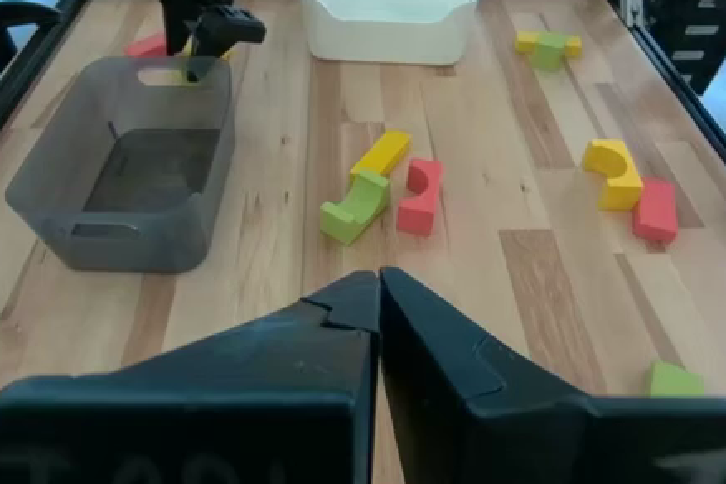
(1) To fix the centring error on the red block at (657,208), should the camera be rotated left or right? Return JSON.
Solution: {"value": "right"}
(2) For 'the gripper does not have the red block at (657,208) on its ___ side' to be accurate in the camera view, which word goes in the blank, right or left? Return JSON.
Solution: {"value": "left"}
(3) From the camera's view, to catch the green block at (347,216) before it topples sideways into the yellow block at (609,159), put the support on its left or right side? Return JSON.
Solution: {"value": "right"}
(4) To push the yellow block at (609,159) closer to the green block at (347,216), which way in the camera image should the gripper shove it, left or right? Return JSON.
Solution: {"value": "left"}
